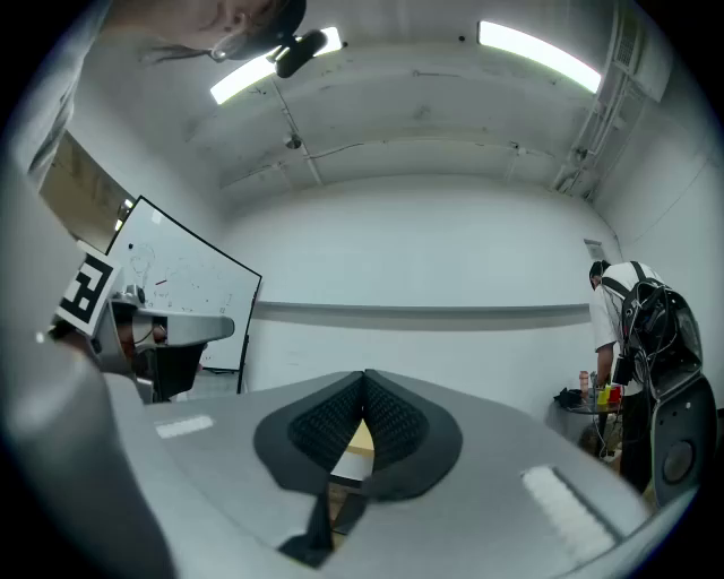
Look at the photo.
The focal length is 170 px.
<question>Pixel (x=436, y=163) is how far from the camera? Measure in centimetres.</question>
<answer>159.3 cm</answer>
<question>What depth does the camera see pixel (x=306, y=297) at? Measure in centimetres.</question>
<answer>137.7 cm</answer>
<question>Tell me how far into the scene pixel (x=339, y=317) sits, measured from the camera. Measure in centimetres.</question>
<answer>142.4 cm</answer>
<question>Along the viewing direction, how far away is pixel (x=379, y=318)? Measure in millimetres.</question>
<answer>1358 mm</answer>
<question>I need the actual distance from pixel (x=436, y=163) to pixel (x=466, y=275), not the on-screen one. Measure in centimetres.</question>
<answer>136.8 cm</answer>
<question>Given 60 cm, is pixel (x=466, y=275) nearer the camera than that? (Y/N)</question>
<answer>N</answer>
